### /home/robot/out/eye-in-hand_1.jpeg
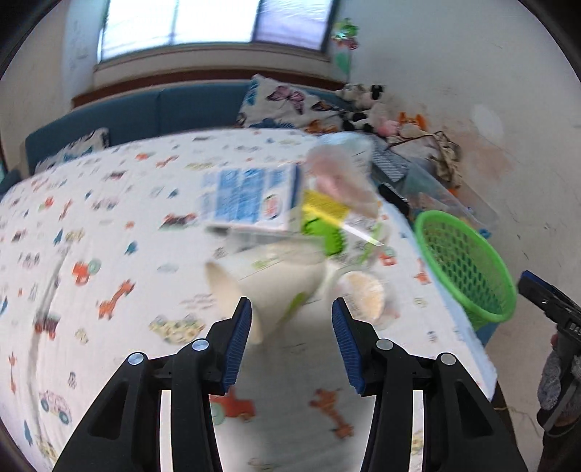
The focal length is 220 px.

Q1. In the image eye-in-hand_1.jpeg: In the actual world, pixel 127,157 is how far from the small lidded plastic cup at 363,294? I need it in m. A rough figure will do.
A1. Roughly 0.50 meters.

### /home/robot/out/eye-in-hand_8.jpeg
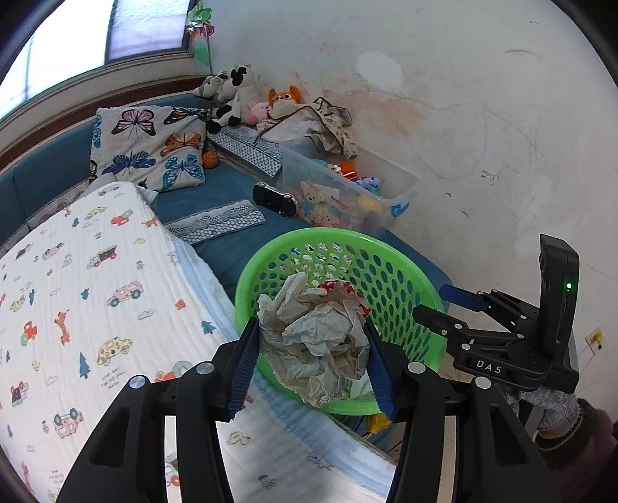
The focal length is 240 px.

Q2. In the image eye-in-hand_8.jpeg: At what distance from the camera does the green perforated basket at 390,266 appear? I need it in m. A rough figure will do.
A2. Roughly 0.37 meters.

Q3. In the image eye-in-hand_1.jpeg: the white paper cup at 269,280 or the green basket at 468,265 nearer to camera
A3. The white paper cup.

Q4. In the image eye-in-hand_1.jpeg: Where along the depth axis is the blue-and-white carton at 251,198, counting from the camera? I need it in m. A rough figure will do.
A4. Roughly 0.20 meters.

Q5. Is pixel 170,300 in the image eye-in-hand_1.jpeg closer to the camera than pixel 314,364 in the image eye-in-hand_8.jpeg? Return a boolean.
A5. False

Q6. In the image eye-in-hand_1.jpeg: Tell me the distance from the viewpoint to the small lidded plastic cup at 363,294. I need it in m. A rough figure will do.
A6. Roughly 0.20 meters.

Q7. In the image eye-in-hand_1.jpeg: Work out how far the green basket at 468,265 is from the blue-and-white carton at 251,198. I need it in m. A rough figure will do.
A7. Roughly 0.51 meters.

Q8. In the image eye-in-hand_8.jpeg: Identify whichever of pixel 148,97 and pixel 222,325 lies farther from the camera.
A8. Pixel 148,97.

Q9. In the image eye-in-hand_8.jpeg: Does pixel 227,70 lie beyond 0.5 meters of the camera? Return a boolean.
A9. True

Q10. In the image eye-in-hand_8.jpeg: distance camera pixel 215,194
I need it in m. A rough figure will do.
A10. Roughly 0.90 meters.

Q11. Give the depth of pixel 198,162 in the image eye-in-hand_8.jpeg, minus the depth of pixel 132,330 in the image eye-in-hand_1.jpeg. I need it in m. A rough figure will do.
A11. 0.78 meters.

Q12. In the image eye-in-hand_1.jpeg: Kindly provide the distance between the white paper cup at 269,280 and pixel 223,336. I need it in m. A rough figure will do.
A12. Roughly 0.07 meters.

